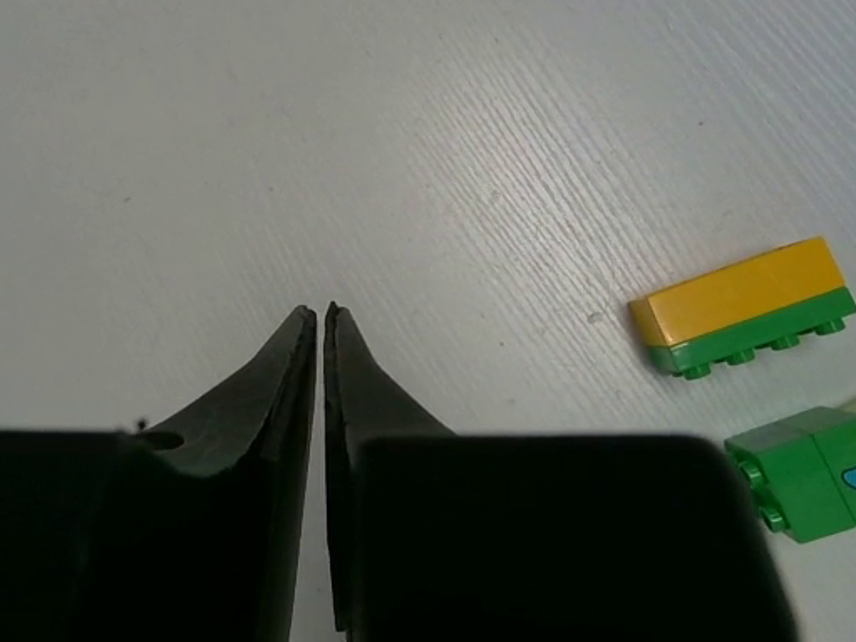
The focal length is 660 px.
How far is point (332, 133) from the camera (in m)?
0.301
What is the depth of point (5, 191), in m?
0.331
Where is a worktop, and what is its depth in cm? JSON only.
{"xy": [317, 39], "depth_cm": 30.8}
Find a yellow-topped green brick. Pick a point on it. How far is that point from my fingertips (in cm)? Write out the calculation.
Where the fingertips would meet: at (321, 323), depth: about 14.9 cm
Yellow-topped green brick: at (742, 309), depth: about 23.0 cm
Ahead = object depth - fingertip depth = 23.0 - 14.9 = 8.1 cm
Right of the fingertips: about 14.6 cm
Down from the fingertips: about 0.4 cm
Total distance = sqrt(ahead^2 + right^2 + down^2) = sqrt(8.1^2 + 14.6^2 + 0.4^2) = 16.7 cm
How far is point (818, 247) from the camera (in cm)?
22.9
